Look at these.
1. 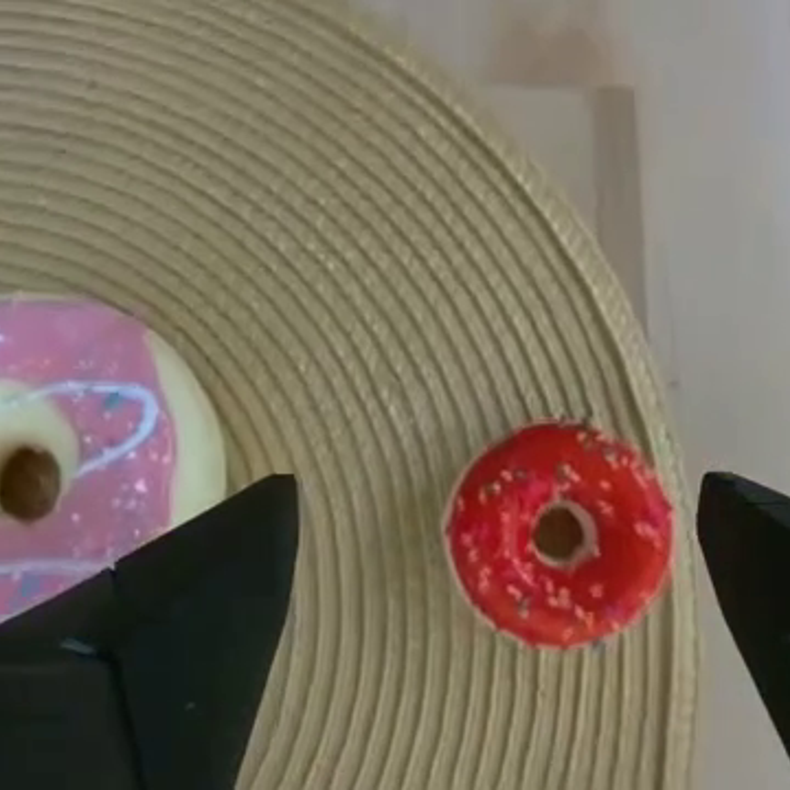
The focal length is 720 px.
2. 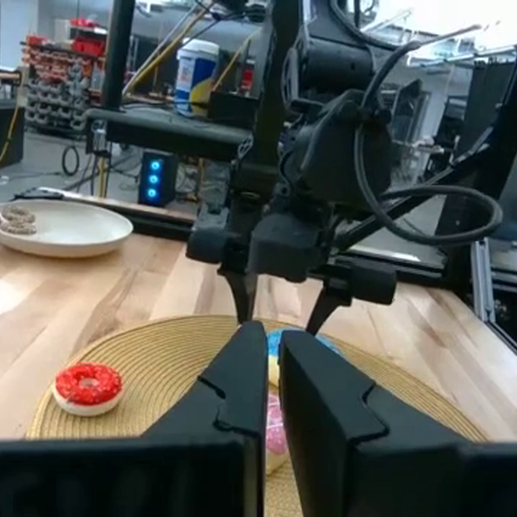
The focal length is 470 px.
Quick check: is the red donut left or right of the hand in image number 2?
Left.
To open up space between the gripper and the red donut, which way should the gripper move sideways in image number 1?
Left.
